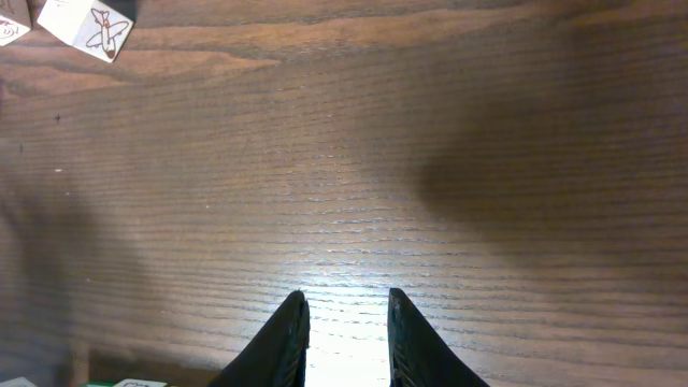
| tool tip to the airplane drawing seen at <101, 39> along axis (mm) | 153 |
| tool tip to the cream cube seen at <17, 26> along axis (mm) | 184 |
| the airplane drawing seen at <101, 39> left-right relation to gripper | left |
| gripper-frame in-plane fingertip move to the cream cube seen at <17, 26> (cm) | left: 21.8 / up: 7.6 |
